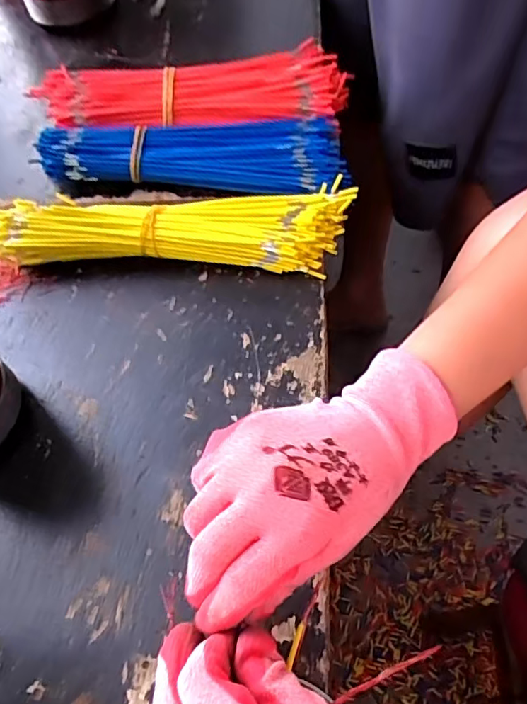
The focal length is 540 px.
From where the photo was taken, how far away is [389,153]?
0.625m

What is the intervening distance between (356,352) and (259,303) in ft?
1.970

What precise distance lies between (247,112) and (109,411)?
11.17 inches

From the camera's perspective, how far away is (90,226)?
453mm

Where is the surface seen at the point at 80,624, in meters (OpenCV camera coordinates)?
(-0.105, 0.159, 0.294)

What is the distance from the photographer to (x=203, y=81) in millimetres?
542

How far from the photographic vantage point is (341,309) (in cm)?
99.5

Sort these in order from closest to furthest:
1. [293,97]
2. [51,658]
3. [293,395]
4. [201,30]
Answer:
[51,658], [293,395], [293,97], [201,30]

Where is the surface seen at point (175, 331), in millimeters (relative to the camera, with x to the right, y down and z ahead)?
(-61, -5, 416)

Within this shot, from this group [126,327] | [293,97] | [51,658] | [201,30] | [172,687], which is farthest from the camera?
[201,30]

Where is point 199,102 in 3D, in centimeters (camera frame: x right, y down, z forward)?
(-4.8, -19.2, 53.1)

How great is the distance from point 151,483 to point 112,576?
6.2cm

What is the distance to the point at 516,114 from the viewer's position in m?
0.559

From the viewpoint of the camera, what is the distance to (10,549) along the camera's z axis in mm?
332

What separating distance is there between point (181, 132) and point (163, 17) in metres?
0.223

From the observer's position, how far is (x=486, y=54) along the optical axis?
1.692 feet

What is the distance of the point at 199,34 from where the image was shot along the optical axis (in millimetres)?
666

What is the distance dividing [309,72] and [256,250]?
0.613ft

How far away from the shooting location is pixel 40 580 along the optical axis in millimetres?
316

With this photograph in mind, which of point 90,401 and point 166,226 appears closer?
point 90,401

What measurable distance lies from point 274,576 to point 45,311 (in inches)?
12.17

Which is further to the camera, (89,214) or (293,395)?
(89,214)

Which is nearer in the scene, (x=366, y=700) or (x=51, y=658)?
(x=51, y=658)
